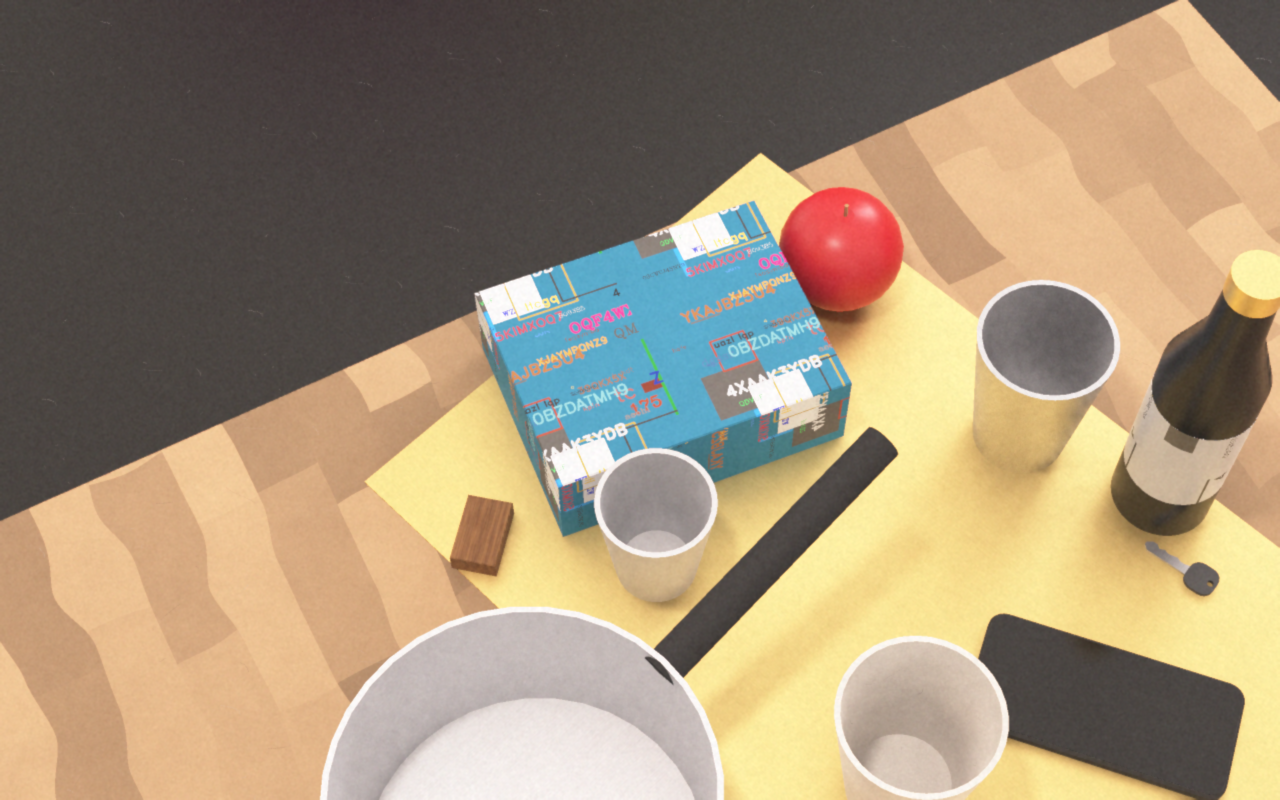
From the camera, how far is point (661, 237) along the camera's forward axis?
119.9 cm

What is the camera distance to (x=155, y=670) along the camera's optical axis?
1.126 m

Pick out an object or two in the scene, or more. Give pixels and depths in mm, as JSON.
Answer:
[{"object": "block", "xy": [482, 535], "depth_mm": 1151}, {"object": "phone", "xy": [1114, 707], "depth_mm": 1098}]

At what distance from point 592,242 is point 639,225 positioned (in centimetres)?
5.5

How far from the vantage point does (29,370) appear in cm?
201.2

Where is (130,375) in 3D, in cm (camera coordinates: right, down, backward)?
(-52.4, -2.5, -200.8)

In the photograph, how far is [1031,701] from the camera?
1.100 m

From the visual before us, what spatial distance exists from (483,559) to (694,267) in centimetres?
21.9

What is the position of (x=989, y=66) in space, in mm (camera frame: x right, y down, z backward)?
(395, -377, -2207)

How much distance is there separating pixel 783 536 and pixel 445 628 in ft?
0.597

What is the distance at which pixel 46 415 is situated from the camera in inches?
78.14

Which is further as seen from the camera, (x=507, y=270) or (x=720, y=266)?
(x=507, y=270)

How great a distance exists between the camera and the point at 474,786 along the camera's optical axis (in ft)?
3.552

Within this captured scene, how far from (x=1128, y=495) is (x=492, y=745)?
0.399m

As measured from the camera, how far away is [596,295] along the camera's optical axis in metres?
1.177

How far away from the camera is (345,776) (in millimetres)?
1005

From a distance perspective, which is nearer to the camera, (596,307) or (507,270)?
(596,307)

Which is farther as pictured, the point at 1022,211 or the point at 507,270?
the point at 507,270
